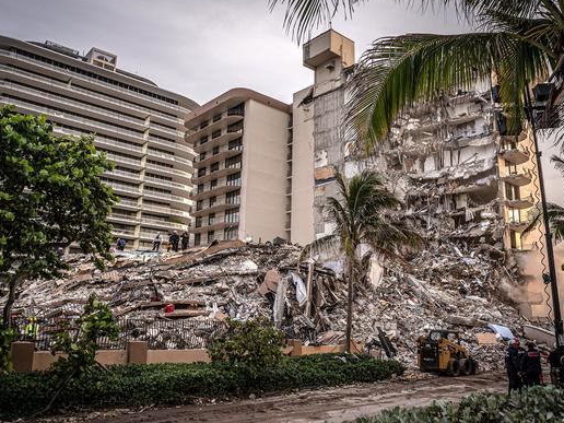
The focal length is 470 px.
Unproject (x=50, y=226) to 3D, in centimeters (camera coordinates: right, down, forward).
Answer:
(-573, 38, 1157)

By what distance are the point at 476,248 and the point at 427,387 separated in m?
28.9

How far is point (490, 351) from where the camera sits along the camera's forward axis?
2468cm

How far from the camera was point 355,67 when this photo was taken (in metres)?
7.13

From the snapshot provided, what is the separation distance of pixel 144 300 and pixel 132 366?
444 inches

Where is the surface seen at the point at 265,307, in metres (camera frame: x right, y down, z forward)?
(-0.89, 5.02, 24.66)

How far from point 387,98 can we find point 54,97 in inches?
2901

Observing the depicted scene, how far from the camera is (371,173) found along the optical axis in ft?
63.2

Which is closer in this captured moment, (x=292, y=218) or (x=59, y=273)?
(x=59, y=273)

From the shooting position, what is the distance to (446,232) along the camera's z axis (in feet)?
147

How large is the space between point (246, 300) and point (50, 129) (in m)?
16.0

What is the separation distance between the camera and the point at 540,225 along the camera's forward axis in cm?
3872

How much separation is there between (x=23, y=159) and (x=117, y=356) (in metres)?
6.93

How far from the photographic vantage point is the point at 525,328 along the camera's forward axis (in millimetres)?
29310

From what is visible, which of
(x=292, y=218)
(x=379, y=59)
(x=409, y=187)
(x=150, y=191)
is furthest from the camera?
(x=150, y=191)

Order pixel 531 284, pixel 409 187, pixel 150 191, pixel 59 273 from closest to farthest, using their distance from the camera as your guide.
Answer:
pixel 59 273, pixel 531 284, pixel 409 187, pixel 150 191

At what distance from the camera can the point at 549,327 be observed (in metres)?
32.8

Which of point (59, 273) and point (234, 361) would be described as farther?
point (234, 361)

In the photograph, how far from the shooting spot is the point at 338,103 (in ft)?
175

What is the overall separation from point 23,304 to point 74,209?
17675 mm

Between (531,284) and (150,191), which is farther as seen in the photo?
(150,191)

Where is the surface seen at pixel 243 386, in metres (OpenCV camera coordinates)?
(-1.15, 5.16, 13.91)

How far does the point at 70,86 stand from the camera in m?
72.0
